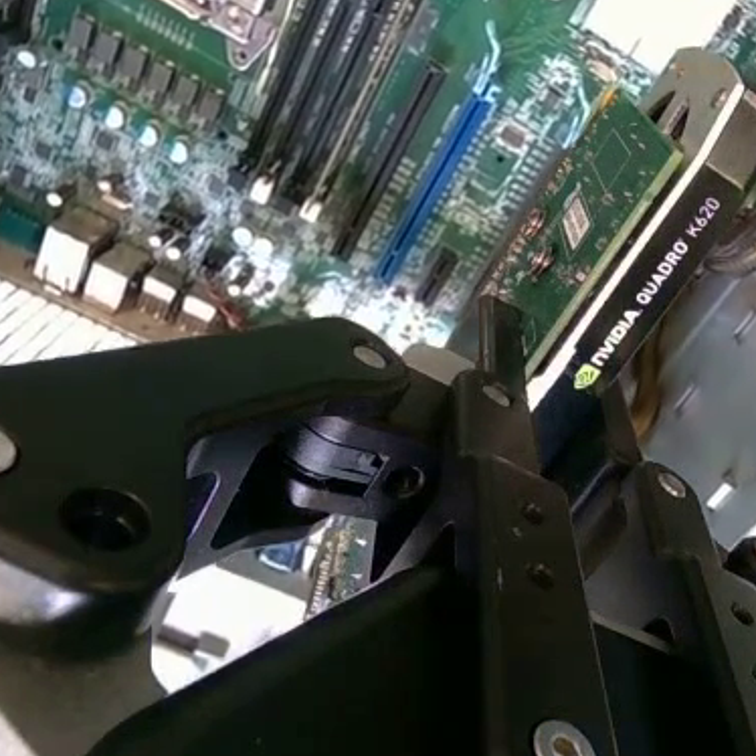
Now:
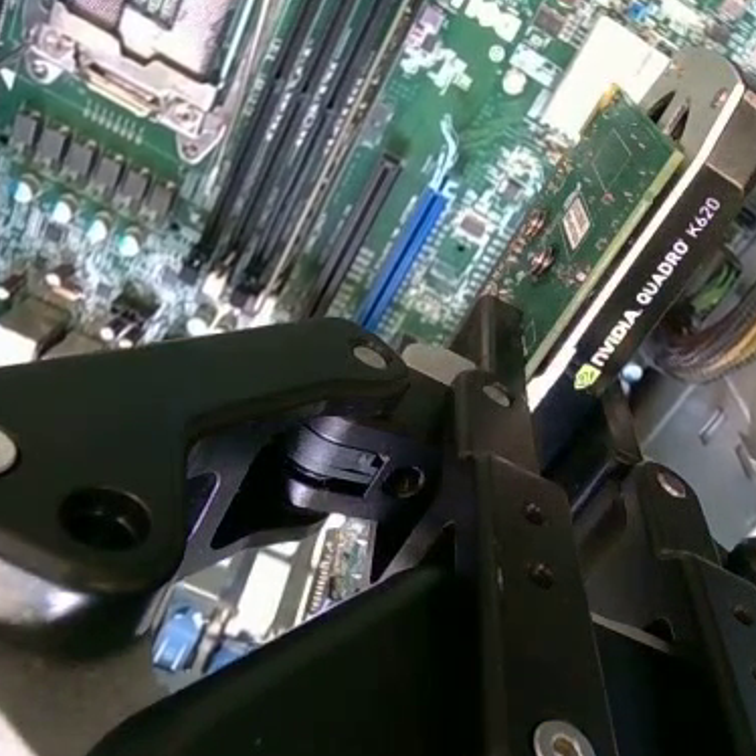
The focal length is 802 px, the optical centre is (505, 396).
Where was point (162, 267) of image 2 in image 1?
[209, 176]
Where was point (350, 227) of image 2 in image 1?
[393, 135]
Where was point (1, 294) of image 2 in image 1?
[53, 200]
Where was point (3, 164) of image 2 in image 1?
[56, 71]
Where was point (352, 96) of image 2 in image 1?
[399, 1]
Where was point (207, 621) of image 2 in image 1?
hidden
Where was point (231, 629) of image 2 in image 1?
hidden
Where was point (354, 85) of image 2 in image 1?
out of view
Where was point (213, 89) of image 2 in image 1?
out of view
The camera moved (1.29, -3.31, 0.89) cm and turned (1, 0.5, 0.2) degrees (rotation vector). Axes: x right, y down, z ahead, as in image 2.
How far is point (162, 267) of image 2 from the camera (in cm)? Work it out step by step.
In image 1: (209, 176)
Lens distortion: small
Corrected for the turn = (209, 176) rotated by (-1, -0.5, -0.2) degrees = (202, 191)
Disparity in y = 191 − 267 = -76 px
Pixels from centre = 191 − 396 = -205 px
Depth = (focal length × move down − pixels from centre × move ahead) ÷ disparity = (802 × (-3.31) − (-205) × 0.89) ÷ (-76) = (-2654.62 − (-182.45)) ÷ (-76) = -2472.17 ÷ (-76) = 32.5 cm
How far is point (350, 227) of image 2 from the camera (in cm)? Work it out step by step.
In image 1: (393, 135)
Lens distortion: small
Corrected for the turn = (393, 135) rotated by (-1, -0.5, -0.2) degrees = (386, 150)
Disparity in y = 150 − 227 = -77 px
Pixels from centre = 150 − 396 = -246 px
Depth = (focal length × move down − pixels from centre × move ahead) ÷ disparity = (802 × (-3.31) − (-246) × 0.89) ÷ (-77) = (-2654.62 − (-218.94)) ÷ (-77) = -2435.68 ÷ (-77) = 31.6 cm
